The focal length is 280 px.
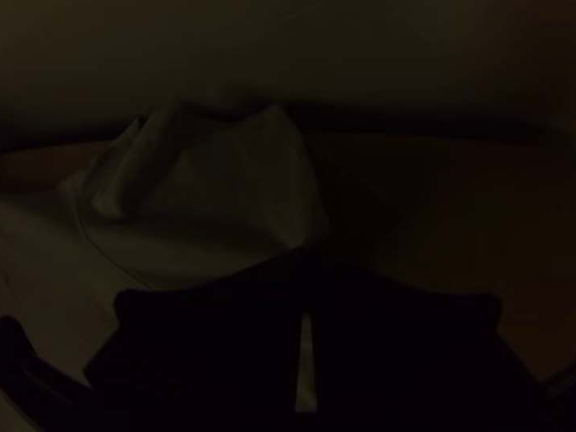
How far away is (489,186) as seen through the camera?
171 mm

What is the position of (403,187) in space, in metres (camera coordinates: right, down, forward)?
(0.078, -0.018, 0.174)

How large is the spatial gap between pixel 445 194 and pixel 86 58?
0.28m

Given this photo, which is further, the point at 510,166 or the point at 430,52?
the point at 510,166

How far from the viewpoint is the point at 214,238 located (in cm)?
14.5

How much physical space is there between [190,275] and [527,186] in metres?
0.26

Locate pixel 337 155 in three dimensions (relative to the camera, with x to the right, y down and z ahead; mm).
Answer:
(33, -41, 182)

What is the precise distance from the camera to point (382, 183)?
0.18 meters

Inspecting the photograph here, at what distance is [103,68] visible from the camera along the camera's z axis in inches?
5.93

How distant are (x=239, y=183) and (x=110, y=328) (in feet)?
0.46

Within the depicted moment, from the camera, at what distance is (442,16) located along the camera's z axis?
0.11m

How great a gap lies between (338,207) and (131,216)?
0.13m

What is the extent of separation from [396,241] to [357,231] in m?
0.03

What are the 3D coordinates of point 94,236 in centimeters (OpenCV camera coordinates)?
(-12.9, 1.8, 15.0)

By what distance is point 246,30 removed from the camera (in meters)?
0.14

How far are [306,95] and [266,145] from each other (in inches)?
2.79

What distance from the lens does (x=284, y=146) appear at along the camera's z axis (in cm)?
15.3

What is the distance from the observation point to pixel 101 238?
0.15m

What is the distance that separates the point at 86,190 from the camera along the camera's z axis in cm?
15.8

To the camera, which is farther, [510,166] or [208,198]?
[510,166]

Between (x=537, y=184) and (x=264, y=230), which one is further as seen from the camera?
(x=537, y=184)
